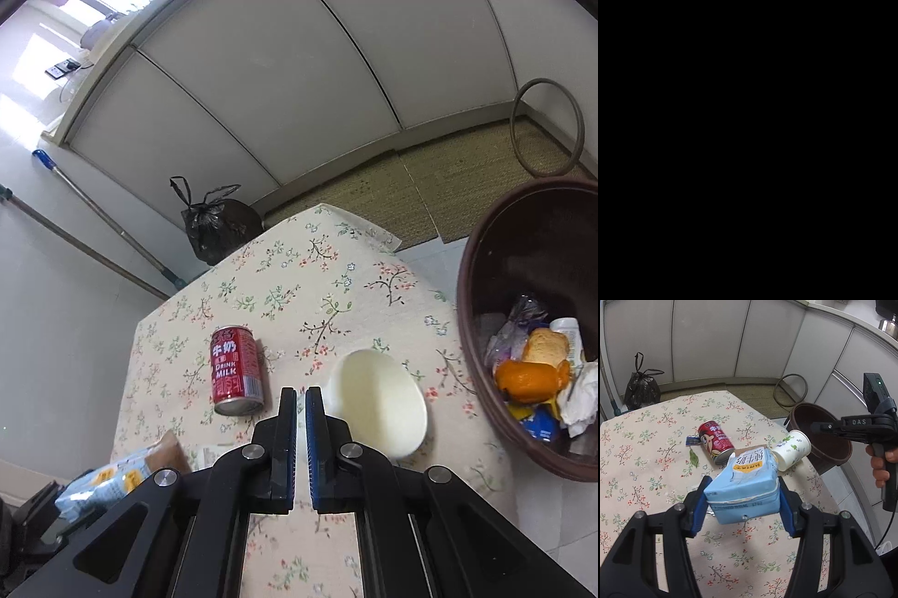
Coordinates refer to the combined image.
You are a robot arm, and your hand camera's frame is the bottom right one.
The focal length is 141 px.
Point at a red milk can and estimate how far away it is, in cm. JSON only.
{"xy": [716, 442], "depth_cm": 26.7}
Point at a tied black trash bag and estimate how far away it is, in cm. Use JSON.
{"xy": [641, 388], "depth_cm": 51.2}
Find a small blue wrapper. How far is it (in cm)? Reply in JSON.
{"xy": [692, 440], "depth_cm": 30.9}
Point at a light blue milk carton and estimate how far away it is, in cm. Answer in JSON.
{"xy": [746, 481], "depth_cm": 9.1}
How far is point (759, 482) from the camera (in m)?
0.085
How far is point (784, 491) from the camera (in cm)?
9.2
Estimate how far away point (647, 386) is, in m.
0.530
